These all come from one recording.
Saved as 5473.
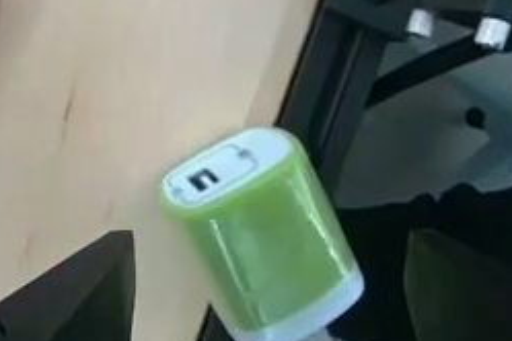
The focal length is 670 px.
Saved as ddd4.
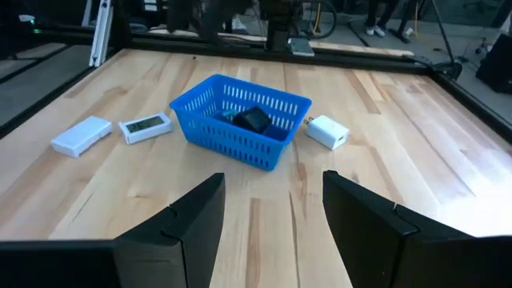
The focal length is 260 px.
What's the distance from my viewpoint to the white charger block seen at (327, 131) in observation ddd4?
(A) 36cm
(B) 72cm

(A) 36cm

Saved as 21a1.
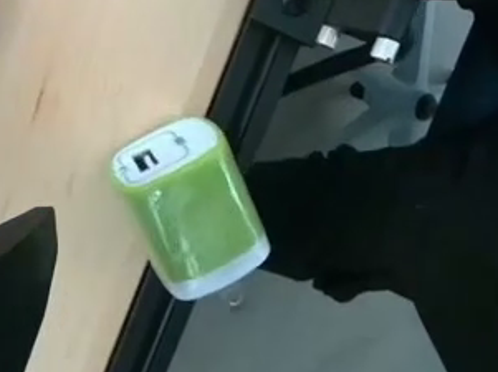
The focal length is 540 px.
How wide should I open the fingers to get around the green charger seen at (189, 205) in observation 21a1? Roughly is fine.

3cm

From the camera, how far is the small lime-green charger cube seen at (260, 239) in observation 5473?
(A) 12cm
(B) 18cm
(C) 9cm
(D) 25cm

(A) 12cm

